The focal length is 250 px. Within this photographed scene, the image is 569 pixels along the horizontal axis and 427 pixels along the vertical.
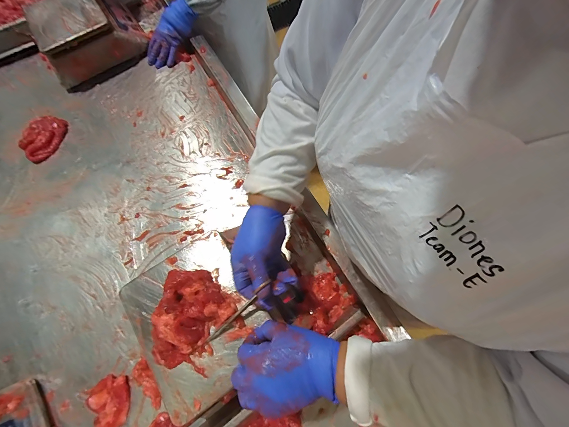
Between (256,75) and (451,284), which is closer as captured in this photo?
(451,284)

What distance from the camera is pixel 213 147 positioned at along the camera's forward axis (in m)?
0.651

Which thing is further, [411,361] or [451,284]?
[411,361]

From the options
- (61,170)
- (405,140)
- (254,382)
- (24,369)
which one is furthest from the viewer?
(61,170)

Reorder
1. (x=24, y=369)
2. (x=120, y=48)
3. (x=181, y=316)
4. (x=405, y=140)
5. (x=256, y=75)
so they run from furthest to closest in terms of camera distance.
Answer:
(x=256, y=75) → (x=120, y=48) → (x=24, y=369) → (x=181, y=316) → (x=405, y=140)

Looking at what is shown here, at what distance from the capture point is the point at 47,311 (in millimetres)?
531

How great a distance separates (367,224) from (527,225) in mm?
129

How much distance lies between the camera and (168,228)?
0.587 metres

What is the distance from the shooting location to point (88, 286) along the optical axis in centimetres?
55.0

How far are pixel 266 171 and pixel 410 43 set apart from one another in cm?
23.6

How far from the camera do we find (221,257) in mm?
428

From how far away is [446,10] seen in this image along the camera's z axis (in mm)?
150

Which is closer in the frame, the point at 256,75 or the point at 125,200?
the point at 125,200

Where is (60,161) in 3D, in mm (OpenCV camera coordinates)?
(-595, -138, 667)

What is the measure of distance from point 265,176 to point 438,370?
0.303 metres

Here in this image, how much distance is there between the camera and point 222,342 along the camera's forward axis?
37.8 cm

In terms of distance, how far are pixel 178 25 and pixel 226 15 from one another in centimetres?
18.6

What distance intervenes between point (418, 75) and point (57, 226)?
2.536ft

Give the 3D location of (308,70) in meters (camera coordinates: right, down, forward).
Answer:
(0.031, -0.186, 0.326)

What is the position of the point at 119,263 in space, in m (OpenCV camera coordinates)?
(-0.371, 0.113, 0.563)

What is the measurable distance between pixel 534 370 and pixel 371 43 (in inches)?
11.54

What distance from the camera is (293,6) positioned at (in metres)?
1.925

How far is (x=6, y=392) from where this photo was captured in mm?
436
